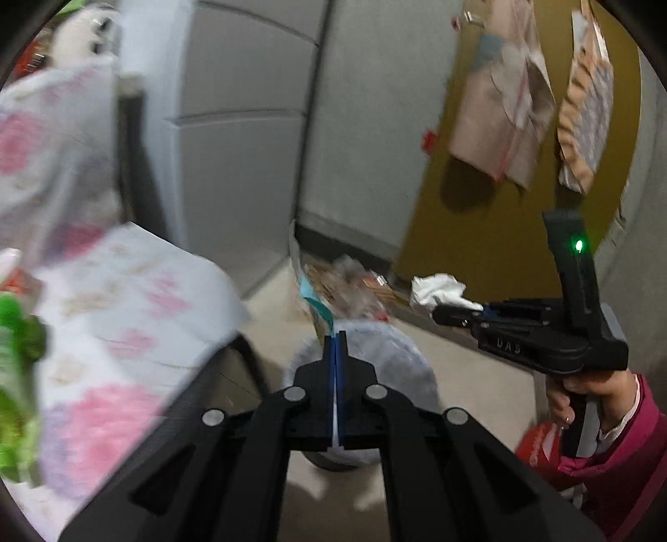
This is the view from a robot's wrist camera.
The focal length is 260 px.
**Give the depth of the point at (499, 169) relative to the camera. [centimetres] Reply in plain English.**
The z-distance from the camera to the point at (499, 169) is 55.5 centimeters.

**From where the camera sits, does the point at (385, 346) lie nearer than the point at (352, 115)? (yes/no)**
yes

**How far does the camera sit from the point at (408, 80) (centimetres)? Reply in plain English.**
The estimated depth of the point at (408, 80) from the camera is 61.6 centimeters.

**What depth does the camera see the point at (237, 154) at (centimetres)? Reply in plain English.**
The point at (237, 154) has a depth from the camera of 55.3 centimeters.

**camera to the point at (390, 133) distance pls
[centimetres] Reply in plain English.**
The point at (390, 133) is at a depth of 74.8 centimeters.

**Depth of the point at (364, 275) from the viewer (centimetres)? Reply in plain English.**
From where the picture was taken, the point at (364, 275) is about 94.4 centimeters away.

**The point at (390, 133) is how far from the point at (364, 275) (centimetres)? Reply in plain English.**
The distance separating the point at (364, 275) and the point at (390, 133) is roughly 51.9 centimeters.

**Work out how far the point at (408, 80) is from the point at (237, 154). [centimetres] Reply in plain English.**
The distance from the point at (408, 80) to the point at (237, 154) is 58.8 centimeters.

